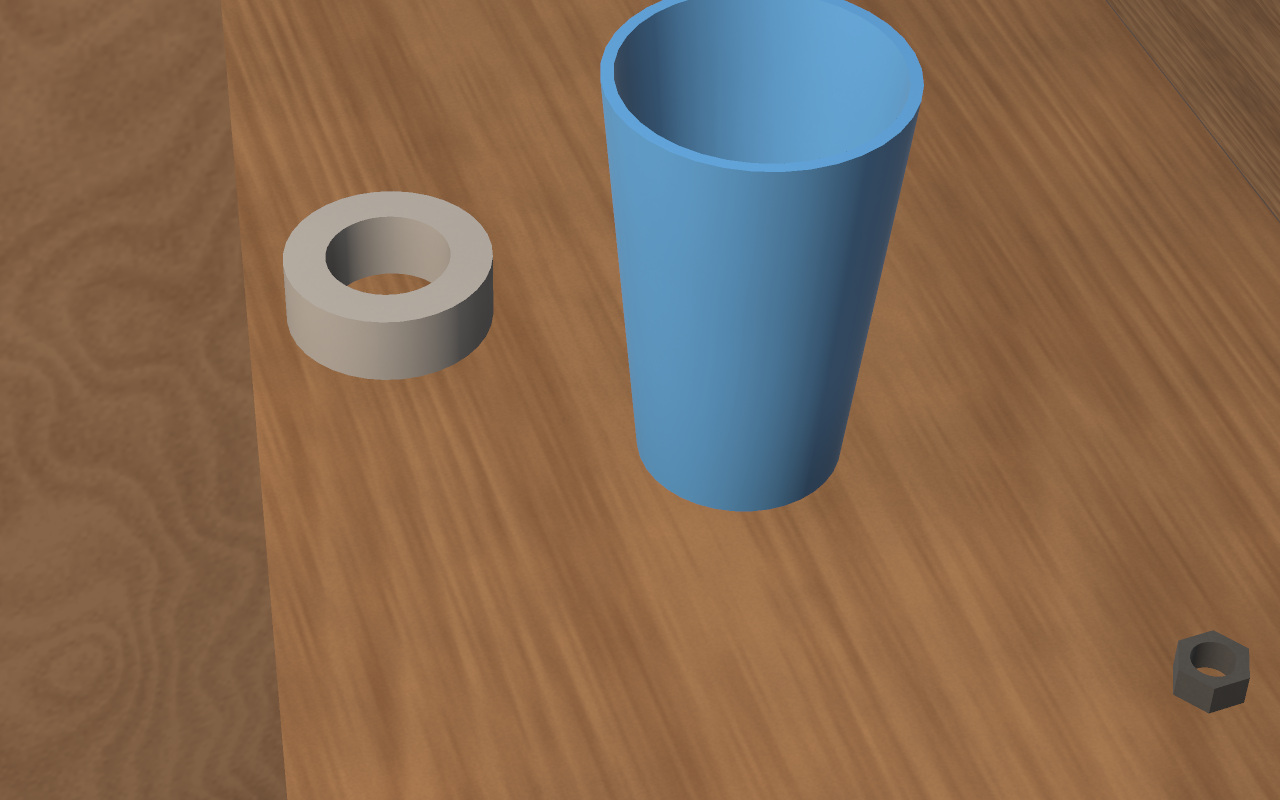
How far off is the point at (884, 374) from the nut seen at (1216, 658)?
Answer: 0.123 m
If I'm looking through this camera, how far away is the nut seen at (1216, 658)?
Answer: 0.675 m
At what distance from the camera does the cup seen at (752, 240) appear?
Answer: 0.646 m
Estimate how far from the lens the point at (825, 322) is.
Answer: 0.671 m
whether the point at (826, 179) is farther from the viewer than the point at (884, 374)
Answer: nope
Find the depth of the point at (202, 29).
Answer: 0.481 m
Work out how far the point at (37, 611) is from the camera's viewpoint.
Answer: 0.541 m
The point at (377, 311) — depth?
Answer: 0.736 m
